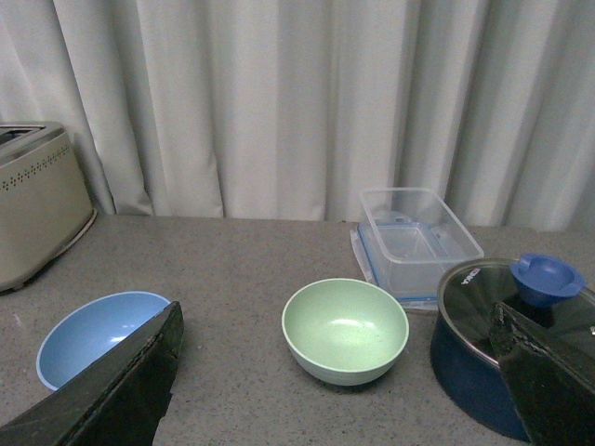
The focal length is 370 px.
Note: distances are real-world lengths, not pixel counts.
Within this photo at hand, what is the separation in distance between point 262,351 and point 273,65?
40.2 cm

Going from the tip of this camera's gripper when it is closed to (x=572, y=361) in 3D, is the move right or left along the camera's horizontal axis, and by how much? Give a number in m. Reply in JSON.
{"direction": "right", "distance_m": 0.048}

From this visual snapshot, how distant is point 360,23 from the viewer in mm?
526

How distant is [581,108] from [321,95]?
0.401 m

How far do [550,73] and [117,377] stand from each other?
2.283 ft

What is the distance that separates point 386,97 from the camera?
0.571 metres

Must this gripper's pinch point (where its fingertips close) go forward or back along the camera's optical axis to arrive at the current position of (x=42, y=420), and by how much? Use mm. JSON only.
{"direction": "back", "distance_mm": 37}

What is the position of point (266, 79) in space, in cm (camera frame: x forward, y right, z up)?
(55.8, -4.8, 22.4)

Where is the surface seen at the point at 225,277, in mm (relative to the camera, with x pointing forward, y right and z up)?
(545, -107, -73)

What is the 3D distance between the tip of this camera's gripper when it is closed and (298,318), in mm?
330

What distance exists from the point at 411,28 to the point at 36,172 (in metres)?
0.581

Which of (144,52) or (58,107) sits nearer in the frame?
(144,52)

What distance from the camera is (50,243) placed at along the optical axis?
569mm

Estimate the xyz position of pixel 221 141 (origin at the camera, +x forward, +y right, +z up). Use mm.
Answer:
(625, -129, 145)

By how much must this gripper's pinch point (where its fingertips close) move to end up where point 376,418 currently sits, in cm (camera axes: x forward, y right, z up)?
(25.6, 6.7, -16.2)

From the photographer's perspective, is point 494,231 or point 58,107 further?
point 494,231

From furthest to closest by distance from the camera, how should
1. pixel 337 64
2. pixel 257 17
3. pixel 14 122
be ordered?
1. pixel 14 122
2. pixel 337 64
3. pixel 257 17

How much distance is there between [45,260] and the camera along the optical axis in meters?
0.556

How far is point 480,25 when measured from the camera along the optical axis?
52.1 centimetres

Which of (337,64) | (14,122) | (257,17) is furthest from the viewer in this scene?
(14,122)

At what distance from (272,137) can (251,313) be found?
0.289 metres

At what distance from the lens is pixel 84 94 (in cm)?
56.1

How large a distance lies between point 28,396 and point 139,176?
1.260 ft

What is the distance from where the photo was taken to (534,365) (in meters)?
0.082

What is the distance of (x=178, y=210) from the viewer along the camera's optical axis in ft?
2.257

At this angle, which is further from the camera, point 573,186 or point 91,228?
point 91,228

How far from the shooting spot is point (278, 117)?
0.585 meters
